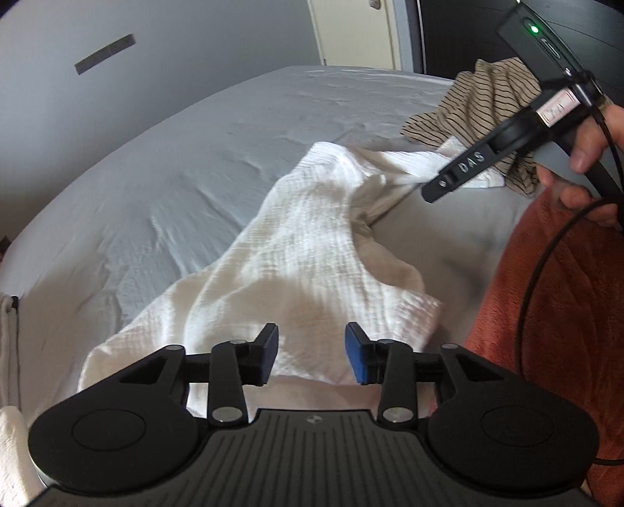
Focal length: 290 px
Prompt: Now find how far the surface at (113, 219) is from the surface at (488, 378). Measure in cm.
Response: Roughly 68.9cm.

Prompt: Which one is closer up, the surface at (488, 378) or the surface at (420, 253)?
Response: The surface at (488, 378).

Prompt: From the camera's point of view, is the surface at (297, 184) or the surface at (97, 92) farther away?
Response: The surface at (97, 92).

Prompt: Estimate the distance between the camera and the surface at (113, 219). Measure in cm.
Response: Roughly 53.0cm.

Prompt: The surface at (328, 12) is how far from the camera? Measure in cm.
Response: Roughly 176.1cm.

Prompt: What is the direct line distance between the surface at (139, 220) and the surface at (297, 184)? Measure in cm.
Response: Roughly 33.6cm.

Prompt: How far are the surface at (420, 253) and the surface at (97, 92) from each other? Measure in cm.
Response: Roughly 207.7cm.

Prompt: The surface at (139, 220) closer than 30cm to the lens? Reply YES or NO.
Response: NO.

